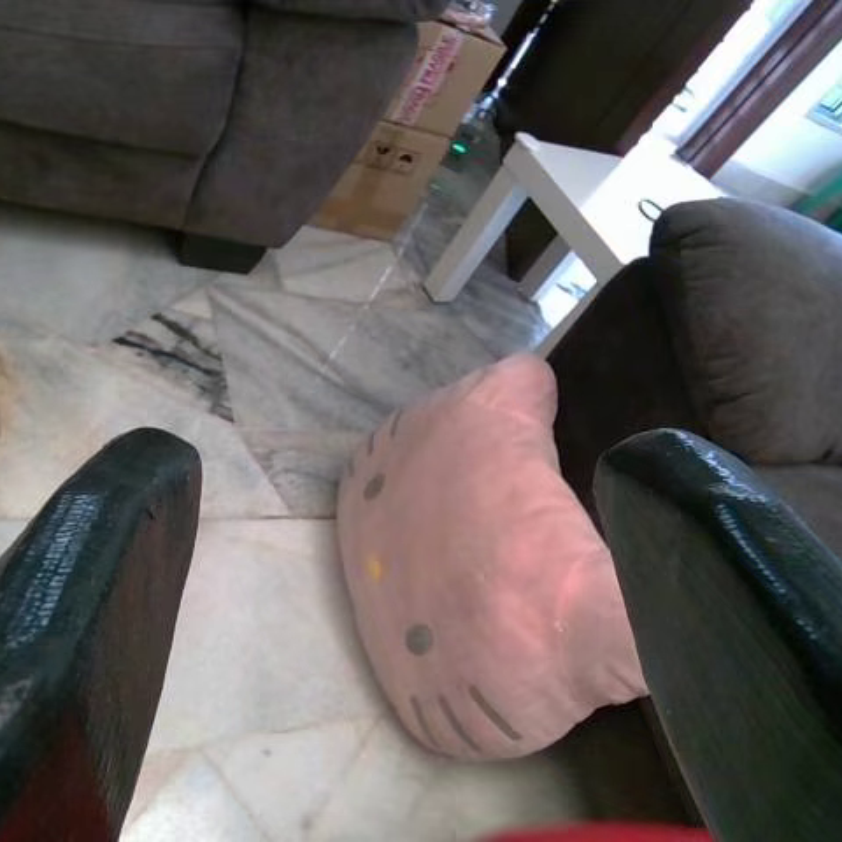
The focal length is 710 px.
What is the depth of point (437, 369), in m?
1.224
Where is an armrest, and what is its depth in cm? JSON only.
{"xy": [770, 656], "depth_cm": 6.3}
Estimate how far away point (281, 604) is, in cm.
85.3
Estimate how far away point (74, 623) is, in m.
0.060
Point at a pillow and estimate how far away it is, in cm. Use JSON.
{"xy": [481, 579], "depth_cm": 73.5}
